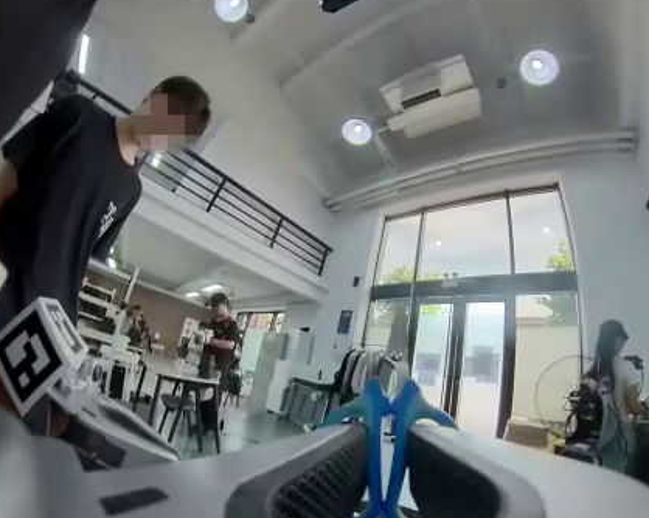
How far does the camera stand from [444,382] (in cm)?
283.1

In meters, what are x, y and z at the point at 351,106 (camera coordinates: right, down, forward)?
(0.419, -3.211, 4.692)

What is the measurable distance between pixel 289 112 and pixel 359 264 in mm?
3870

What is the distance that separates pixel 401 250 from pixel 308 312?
249.5 centimetres

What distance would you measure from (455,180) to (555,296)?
114.04 inches

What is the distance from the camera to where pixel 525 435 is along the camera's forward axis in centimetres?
145.1

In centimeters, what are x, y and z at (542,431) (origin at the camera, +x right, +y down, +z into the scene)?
(224.8, 178.3, 134.2)

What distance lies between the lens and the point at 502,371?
7.615ft

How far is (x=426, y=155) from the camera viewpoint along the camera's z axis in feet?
15.811

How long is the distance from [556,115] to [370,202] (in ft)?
14.102

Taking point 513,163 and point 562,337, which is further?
point 513,163

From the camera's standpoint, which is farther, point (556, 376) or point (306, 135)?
point (306, 135)

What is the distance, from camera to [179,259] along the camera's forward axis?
515.5 centimetres

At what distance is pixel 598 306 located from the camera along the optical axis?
162.2cm

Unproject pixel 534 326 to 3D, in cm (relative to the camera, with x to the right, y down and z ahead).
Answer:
(285.6, 82.5, 230.0)

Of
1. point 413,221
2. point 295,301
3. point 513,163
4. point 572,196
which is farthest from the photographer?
point 295,301

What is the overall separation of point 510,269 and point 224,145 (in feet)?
18.277

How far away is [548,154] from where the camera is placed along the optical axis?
2.769m

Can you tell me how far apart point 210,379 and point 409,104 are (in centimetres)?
430.3

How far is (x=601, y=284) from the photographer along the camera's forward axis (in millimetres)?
1691

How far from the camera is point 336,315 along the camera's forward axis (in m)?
4.664

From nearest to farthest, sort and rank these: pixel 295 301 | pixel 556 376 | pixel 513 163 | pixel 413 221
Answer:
pixel 556 376
pixel 513 163
pixel 413 221
pixel 295 301

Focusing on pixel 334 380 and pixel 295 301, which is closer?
pixel 334 380
